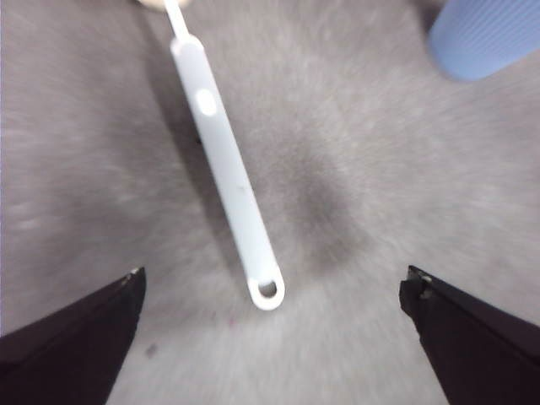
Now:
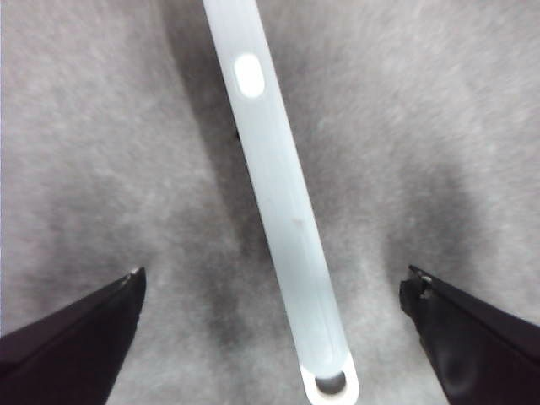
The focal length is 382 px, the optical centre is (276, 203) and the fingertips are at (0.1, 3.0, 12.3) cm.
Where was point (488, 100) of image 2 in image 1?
[351, 117]
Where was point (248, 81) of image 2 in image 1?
[205, 105]
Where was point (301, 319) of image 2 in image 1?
[246, 247]
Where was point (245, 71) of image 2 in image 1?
[202, 99]
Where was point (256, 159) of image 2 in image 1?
[212, 151]
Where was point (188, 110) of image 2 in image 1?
[165, 126]
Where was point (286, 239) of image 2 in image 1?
[233, 199]
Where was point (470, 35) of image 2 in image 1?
[337, 78]
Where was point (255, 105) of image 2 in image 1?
[210, 119]
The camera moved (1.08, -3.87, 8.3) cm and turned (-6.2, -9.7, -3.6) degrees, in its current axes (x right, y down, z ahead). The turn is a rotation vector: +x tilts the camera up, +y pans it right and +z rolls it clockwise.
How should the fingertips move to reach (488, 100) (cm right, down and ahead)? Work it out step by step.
Match in image 1: (351, 117)
Lens distortion: small
Corrected for the turn = (351, 117) rotated by (6.2, 9.7, 3.6) degrees = (432, 74)
Parallax in x = 432 - 488 = -56 px
Pixels from centre = 432 - 276 = 156 px
Depth = (focal length * move right - pixels from centre * move ahead) / parallax = (382 * 1.08 - 156 * 8.3) / (-56) = (412.56 - 1294.8) / (-56) = -882.24 / (-56) = 15.8 cm
Right of the camera = (x - centre x) * depth / focal length = (488 - 276) * 15.8 / 382 = 8.8 cm
Down from the camera = (y - centre y) * depth / focal length = (100 - 203) * 15.8 / 382 = -4.3 cm
From the fingertips = (right, down, depth) - fingertips = (8.8, -4.3, 15.8) - (0.1, 3.0, 12.3) = (8.7, -7.3, 3.5) cm
Would closing now pinch that exact spot? no
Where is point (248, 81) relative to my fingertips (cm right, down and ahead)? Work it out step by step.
Match in image 1: (205, 105)
Lens distortion: small
Corrected for the turn = (205, 105) rotated by (6.2, 9.7, 3.6) degrees = (277, 59)
Parallax in x = 277 - 248 = 29 px
Pixels from centre = 277 - 276 = 1 px
Depth = (focal length * move right - pixels from centre * move ahead) / parallax = (382 * 1.08 - 1 * 8.3) / 29 = (412.56 - 8.3) / 29 = 404.26 / 29 = 13.9 cm
Right of the camera = (x - centre x) * depth / focal length = (248 - 276) * 13.9 / 382 = -1.0 cm
Down from the camera = (y - centre y) * depth / focal length = (81 - 203) * 13.9 / 382 = -4.4 cm
From the fingertips = (right, down, depth) - fingertips = (-1.0, -4.4, 13.9) - (0.1, 3.0, 12.3) = (-1.1, -7.4, 1.6) cm
Would closing now pinch that exact spot? no
